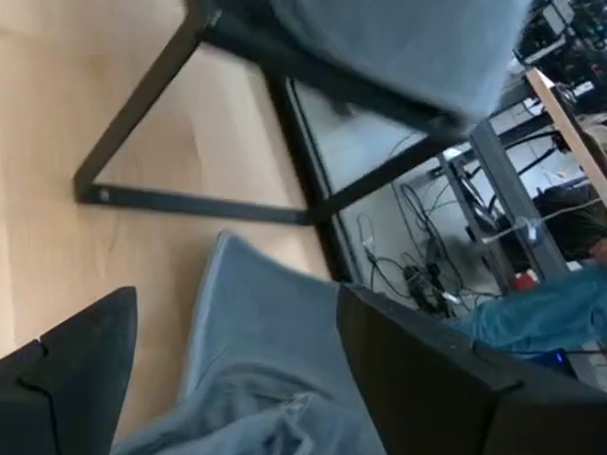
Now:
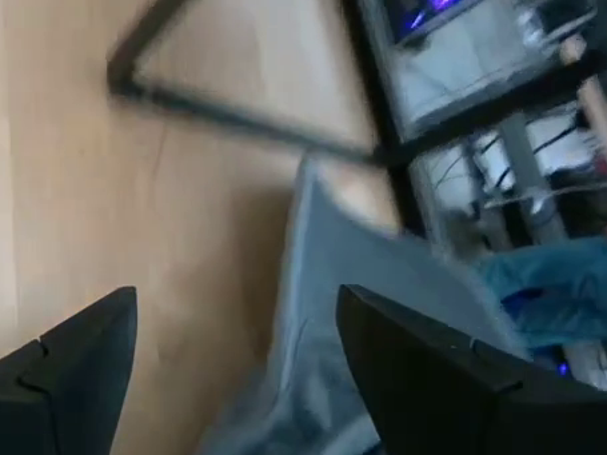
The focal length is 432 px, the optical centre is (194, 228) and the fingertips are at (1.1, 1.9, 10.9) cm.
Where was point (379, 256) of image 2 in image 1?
[298, 299]
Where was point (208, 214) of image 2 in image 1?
[154, 277]
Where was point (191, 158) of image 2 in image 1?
[140, 236]
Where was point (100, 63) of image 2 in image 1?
[70, 178]
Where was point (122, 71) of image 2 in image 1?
[85, 183]
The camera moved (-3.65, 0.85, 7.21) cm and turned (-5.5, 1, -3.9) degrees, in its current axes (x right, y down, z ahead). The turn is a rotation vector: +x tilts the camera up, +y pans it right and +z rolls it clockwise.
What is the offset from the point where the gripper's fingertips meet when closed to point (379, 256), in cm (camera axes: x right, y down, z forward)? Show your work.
Match in image 1: (298, 299)
Lens distortion: small
Corrected for the turn = (298, 299) rotated by (5.5, -1, 3.9) degrees = (285, 263)
Disparity in x = 285 - 379 = -94 px
Pixels from centre = 285 - 194 = 91 px
Depth = (focal length * move right - pixels from centre * move ahead) / disparity = (432 * (-3.65) - 91 * 7.21) / (-94) = (-1576.8 - 656.11) / (-94) = -2232.91 / (-94) = 23.8 cm
Right of the camera = (x - centre x) * depth / focal length = (379 - 194) * 23.8 / 432 = 10.2 cm
Down from the camera = (y - centre y) * depth / focal length = (256 - 228) * 23.8 / 432 = 1.5 cm
Offset = (right, down, depth) - fingertips = (10.2, 1.5, 23.8) - (1.1, 1.9, 10.9) = (9.1, -0.4, 12.9) cm
Between the fingers? no
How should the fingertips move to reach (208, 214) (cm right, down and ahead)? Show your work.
Match in image 1: (154, 277)
Lens distortion: small
Corrected for the turn = (154, 277) rotated by (5.5, -1, 3.9) degrees = (145, 232)
Disparity in x = 145 - 208 = -63 px
Pixels from centre = 145 - 194 = -49 px
Depth = (focal length * move right - pixels from centre * move ahead) / disparity = (432 * (-3.65) - (-49) * 7.21) / (-63) = (-1576.8 - (-353.29)) / (-63) = -1223.51 / (-63) = 19.4 cm
Right of the camera = (x - centre x) * depth / focal length = (208 - 194) * 19.4 / 432 = 0.6 cm
Down from the camera = (y - centre y) * depth / focal length = (214 - 228) * 19.4 / 432 = -0.6 cm
Offset = (right, down, depth) - fingertips = (0.6, -0.6, 19.4) - (1.1, 1.9, 10.9) = (-0.5, -2.5, 8.5) cm
Between the fingers? no
